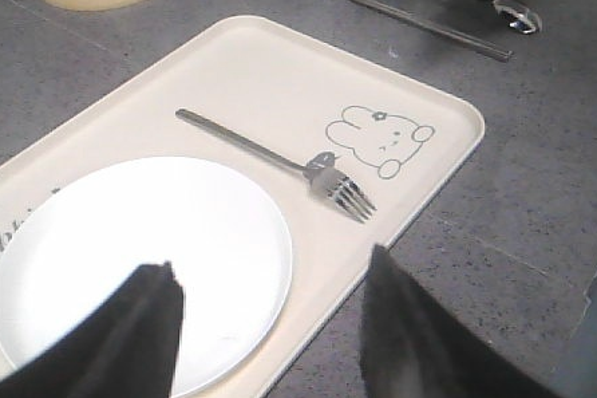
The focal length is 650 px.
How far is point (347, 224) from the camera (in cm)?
44.3
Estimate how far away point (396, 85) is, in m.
0.54
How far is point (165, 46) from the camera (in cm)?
60.7
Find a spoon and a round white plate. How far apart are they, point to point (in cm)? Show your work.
Spoon: pixel (525, 22), depth ~ 59.2 cm
Round white plate: pixel (192, 213), depth ~ 45.1 cm
Difference across the image ~ 32.5 cm
Depth difference = 59.2 - 45.1 = 14.1 cm
Straight-line distance = sqrt(difference across the image**2 + depth difference**2) = sqrt(32.5**2 + 14.1**2) = 35.4 cm
